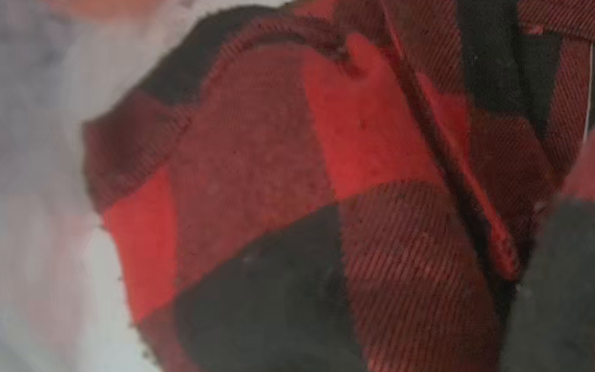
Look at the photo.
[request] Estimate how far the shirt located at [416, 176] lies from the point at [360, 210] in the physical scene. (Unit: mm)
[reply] 9 mm
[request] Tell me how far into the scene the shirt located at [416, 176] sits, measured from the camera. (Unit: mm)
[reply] 64 mm
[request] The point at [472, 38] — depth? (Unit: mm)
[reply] 80 mm
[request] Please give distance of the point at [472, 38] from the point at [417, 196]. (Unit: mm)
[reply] 37 mm
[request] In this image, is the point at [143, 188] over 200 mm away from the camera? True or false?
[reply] False
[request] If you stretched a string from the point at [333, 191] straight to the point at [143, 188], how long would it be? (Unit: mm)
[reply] 33 mm
